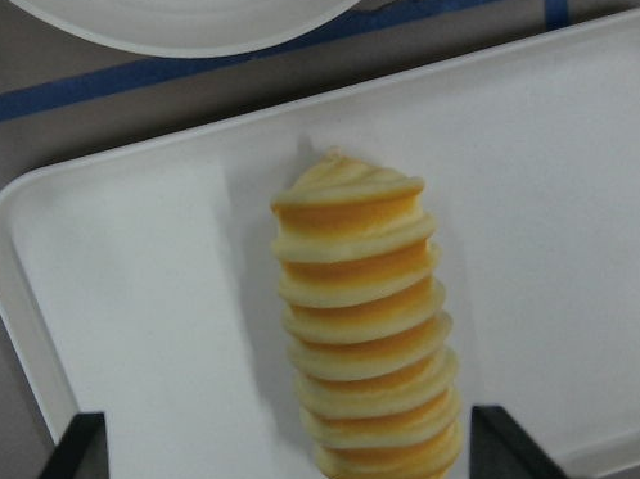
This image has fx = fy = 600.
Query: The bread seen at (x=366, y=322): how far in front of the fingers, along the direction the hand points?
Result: 2.2 in
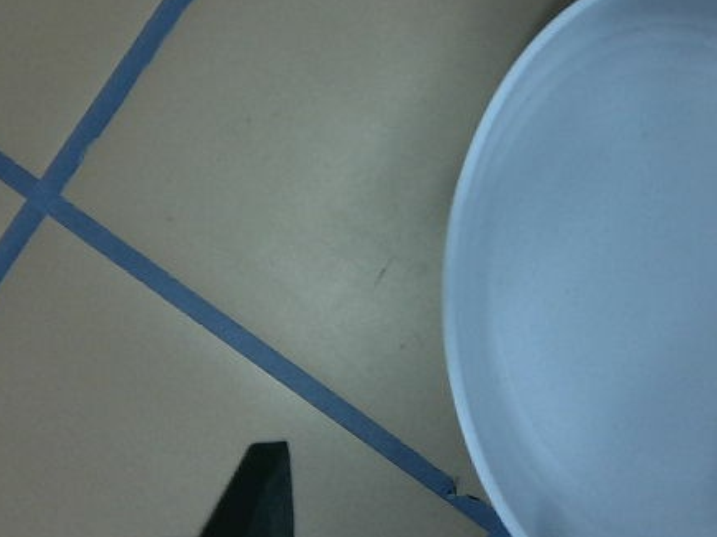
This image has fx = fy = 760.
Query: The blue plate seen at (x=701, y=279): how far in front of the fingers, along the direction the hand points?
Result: 5.3 in
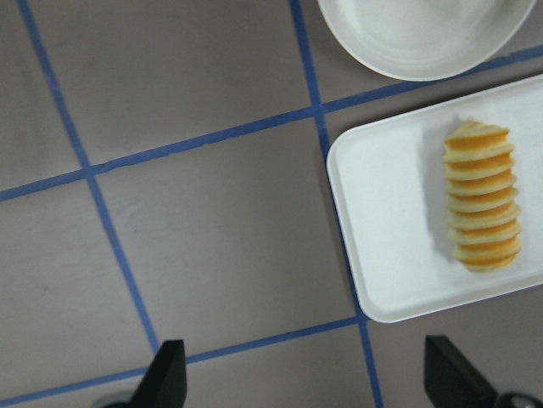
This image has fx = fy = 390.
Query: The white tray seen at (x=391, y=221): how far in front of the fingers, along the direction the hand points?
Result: 10.1 in
